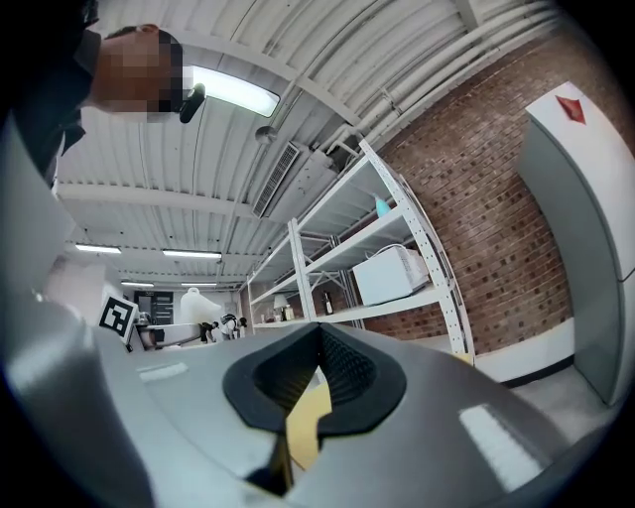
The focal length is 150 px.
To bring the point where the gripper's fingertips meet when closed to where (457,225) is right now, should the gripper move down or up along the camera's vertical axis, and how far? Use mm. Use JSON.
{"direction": "up", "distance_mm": 230}

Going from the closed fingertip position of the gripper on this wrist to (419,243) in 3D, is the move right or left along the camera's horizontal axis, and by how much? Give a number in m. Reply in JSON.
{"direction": "right", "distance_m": 0.432}

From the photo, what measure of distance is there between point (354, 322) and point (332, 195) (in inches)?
49.79

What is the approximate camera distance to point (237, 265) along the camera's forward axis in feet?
14.26

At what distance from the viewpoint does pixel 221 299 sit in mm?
5224

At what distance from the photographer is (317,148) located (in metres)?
1.58

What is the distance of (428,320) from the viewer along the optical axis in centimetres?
100.8

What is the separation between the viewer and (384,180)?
72.8 cm

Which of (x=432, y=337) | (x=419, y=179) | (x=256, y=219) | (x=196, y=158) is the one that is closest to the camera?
(x=432, y=337)

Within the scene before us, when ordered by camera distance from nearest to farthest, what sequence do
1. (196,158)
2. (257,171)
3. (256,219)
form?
(196,158) < (257,171) < (256,219)

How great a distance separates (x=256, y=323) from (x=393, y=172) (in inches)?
118.49

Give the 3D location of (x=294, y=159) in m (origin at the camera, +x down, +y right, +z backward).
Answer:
(-0.944, -0.289, -1.425)

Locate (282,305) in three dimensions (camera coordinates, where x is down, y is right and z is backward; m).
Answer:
(0.766, -0.536, -1.929)

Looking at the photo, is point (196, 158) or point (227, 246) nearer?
point (196, 158)

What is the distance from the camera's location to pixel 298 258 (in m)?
1.33

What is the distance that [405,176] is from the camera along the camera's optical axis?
1.24 meters

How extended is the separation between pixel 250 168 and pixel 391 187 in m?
1.69

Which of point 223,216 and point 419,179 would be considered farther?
point 223,216

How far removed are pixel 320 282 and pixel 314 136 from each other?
182.0 centimetres

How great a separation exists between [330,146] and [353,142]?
307 mm

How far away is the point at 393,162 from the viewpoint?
1.33m

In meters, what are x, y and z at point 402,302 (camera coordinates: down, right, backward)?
(0.246, 0.371, -0.620)

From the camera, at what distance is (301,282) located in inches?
49.79

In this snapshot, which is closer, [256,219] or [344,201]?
[344,201]

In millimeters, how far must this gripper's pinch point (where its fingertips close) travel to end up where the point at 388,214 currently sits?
721

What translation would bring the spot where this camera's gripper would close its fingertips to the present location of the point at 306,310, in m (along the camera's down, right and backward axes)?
(0.453, -0.122, -1.074)

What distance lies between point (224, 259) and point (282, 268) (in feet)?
7.36
